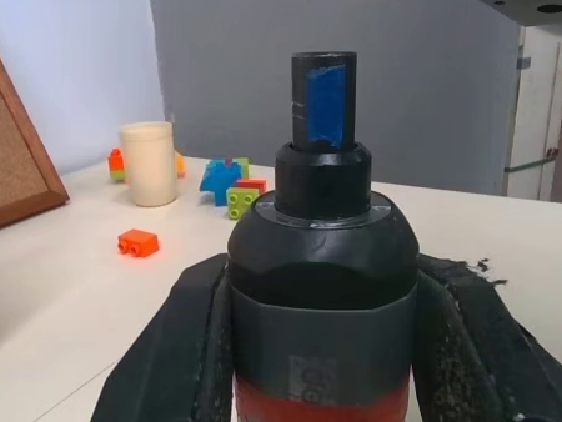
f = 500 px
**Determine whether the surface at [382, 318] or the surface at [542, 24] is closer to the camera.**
The surface at [382, 318]

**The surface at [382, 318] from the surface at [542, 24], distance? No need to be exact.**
9 centimetres

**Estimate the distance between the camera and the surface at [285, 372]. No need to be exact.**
8 centimetres

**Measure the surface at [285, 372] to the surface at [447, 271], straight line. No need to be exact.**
3 centimetres

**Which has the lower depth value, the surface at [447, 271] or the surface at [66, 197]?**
The surface at [447, 271]

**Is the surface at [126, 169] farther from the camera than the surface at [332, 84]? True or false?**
True

